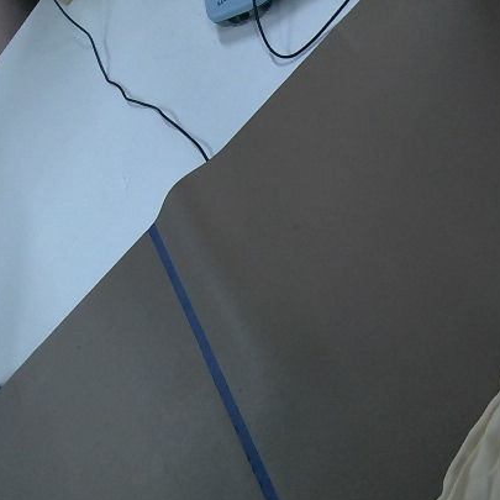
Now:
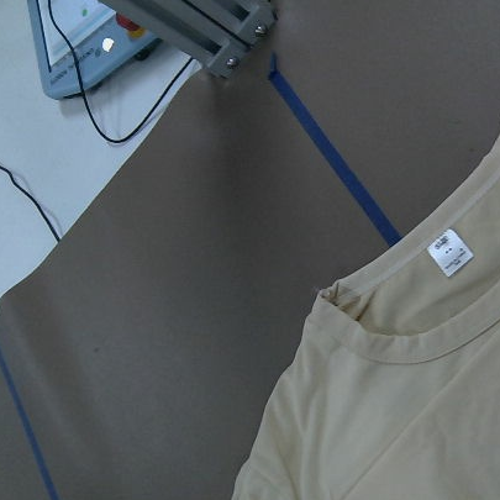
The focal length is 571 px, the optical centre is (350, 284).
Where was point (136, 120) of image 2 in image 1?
[310, 33]
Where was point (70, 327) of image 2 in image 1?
[262, 207]
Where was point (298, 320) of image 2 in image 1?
out of view
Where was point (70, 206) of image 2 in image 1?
[225, 130]
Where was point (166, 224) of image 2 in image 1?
[396, 73]
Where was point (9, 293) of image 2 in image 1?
[180, 186]
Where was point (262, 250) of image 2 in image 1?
out of view
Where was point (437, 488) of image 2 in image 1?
out of view
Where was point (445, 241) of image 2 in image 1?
out of view
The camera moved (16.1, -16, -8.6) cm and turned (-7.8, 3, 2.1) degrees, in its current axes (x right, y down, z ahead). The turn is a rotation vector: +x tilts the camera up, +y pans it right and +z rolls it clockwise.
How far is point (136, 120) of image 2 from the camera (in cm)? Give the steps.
In image 1: (310, 33)
Lens distortion: small
With the camera's turn undone = (310, 33) rotated by (7.8, -3, -2.1) degrees = (264, -66)
Parallax in y = -66 - 120 = -186 px
Pixels from centre = -66 - 284 = -350 px
Depth = (focal length * move down - pixels from centre * move ahead) / parallax = (571 * (-16) - (-350) * (-8.6)) / (-186) = (-9136 - 3010) / (-186) = -12146 / (-186) = 65.3 cm
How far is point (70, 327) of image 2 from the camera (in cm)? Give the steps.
In image 1: (262, 207)
Lens distortion: small
With the camera's turn undone = (262, 207) rotated by (7.8, -3, -2.1) degrees = (224, 129)
Parallax in y = 129 - 327 = -198 px
Pixels from centre = 129 - 284 = -155 px
Depth = (focal length * move down - pixels from centre * move ahead) / parallax = (571 * (-16) - (-155) * (-8.6)) / (-198) = (-9136 - 1333) / (-198) = -10469 / (-198) = 52.9 cm
